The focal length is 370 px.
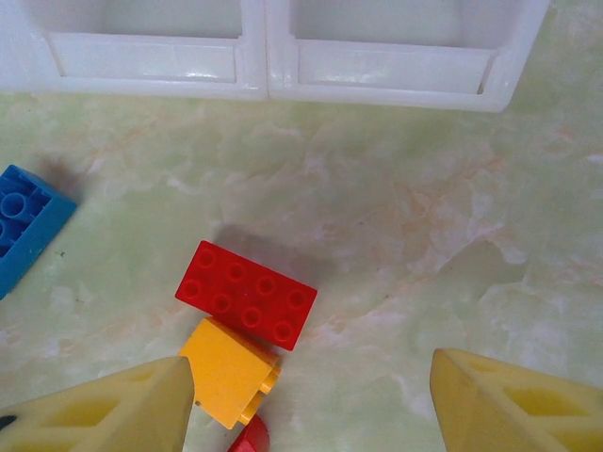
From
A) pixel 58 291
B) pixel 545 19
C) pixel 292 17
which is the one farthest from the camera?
pixel 545 19

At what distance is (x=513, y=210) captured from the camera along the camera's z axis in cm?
20.2

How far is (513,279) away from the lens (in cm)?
19.6

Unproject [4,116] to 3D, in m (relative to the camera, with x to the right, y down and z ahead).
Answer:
(-0.182, -0.067, 0.220)

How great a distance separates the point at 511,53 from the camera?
16.7 centimetres

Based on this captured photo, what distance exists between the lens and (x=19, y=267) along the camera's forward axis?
0.19m

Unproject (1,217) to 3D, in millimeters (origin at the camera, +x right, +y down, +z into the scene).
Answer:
(-156, -4, 187)

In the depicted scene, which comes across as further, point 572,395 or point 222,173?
point 222,173

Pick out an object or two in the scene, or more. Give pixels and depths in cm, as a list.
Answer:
- studded red brick (247, 294): 17.8 cm

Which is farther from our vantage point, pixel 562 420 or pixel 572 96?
pixel 572 96

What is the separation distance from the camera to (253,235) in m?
0.20

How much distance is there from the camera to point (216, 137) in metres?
0.21

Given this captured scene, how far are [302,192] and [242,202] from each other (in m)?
0.03

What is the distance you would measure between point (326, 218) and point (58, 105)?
0.578 feet

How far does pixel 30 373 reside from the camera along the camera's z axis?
19.3cm

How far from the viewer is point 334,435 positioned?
0.18 m

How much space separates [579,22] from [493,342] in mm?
200

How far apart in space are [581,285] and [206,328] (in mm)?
195
